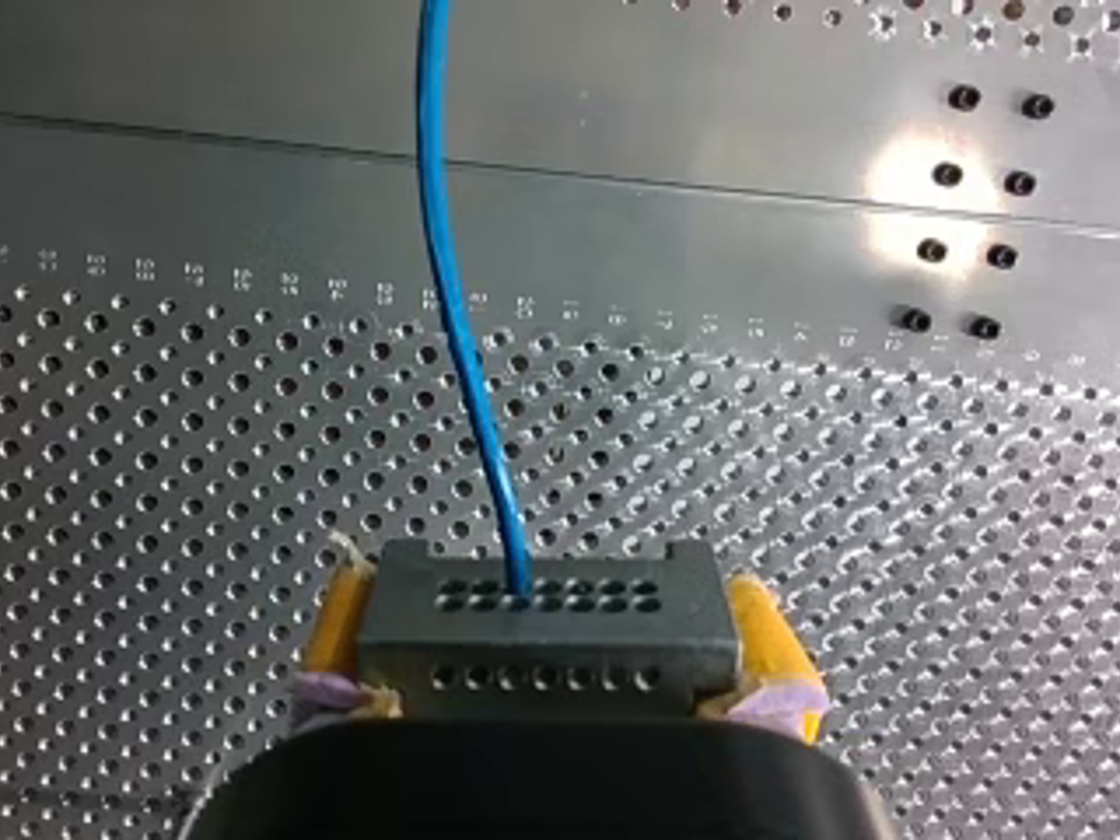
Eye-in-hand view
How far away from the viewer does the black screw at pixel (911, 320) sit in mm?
431 mm
